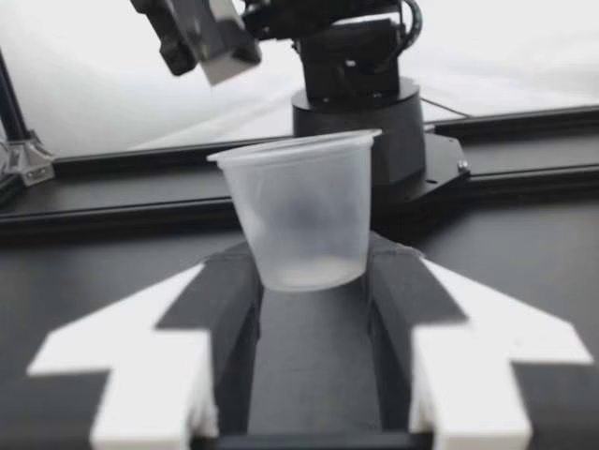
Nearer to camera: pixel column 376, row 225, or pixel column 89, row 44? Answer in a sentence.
Pixel column 376, row 225 is in front.
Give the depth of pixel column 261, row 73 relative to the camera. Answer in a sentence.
It's about 36.1 inches away.
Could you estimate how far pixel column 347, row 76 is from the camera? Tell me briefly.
21.1 inches, roughly.
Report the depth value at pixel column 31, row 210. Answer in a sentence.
That's 26.1 inches.
